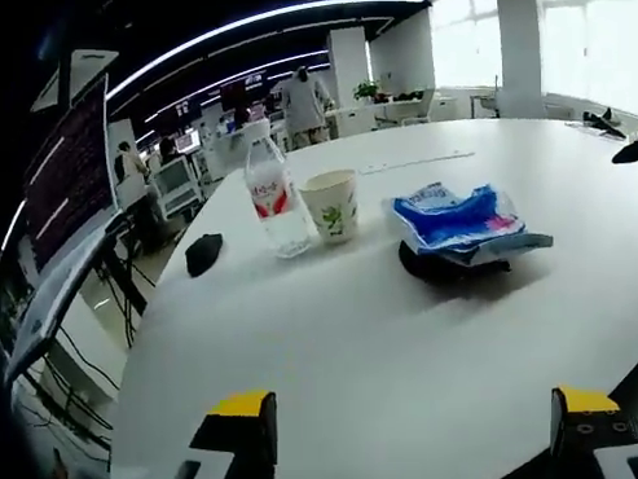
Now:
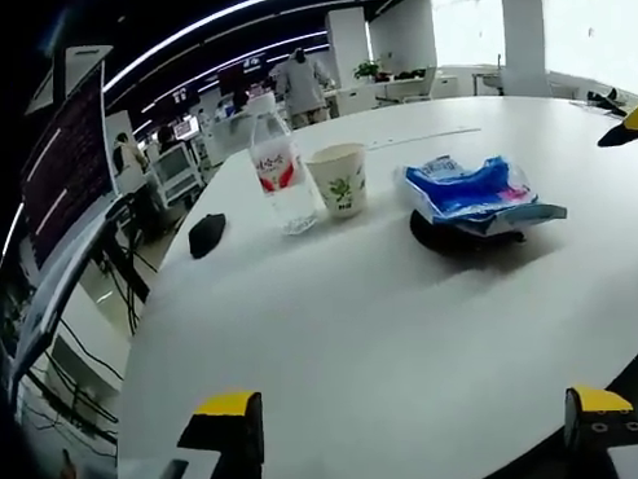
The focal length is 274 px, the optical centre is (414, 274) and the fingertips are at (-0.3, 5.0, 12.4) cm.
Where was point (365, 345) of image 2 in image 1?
[354, 368]
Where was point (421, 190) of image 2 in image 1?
[408, 222]
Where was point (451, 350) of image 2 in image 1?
[436, 375]
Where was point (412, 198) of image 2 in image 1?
[400, 228]
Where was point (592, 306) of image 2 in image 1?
[577, 331]
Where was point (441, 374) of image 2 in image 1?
[428, 398]
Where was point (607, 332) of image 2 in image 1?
[594, 355]
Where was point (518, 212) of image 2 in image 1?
[503, 242]
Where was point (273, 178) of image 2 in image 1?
[267, 204]
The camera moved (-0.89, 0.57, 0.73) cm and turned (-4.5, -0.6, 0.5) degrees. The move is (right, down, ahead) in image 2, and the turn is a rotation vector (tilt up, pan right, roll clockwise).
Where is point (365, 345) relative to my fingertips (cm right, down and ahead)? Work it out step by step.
Match in image 1: (354, 368)
Lens distortion: small
Without the rotation = (354, 368) rotated by (4.5, 0.6, -0.5) degrees = (359, 345)
Parallax in x = 359 - 365 = -6 px, too small to triangulate
Estimated depth ~ 19.8 cm
Right of the camera ~ -3.7 cm
Down from the camera ~ 5.3 cm
From the fingertips = (right, down, depth) - fingertips = (-3.7, 5.3, 19.8) - (-0.3, 5.0, 12.4) = (-3.4, 0.3, 7.4) cm
Would the fingertips close on that exact spot? no
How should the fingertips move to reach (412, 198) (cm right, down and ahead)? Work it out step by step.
Match in image 1: (400, 228)
Lens distortion: small
Without the rotation = (400, 228) rotated by (4.5, 0.6, -0.5) degrees = (402, 206)
Parallax in x = 402 - 412 = -10 px
Pixels from centre = 402 - 414 = -12 px
Depth = (focal length * move right - pixels from centre * move ahead) / parallax = (274 * (-0.89) - (-12) * 0.73) / (-10) = (-243.86 - (-8.76)) / (-10) = -235.1 / (-10) = 23.5 cm
Right of the camera ~ -0.2 cm
Down from the camera ~ -6.7 cm
From the fingertips = (right, down, depth) - fingertips = (-0.2, -6.7, 23.5) - (-0.3, 5.0, 12.4) = (0.1, -11.7, 11.1) cm
Would the fingertips close on that exact spot? no
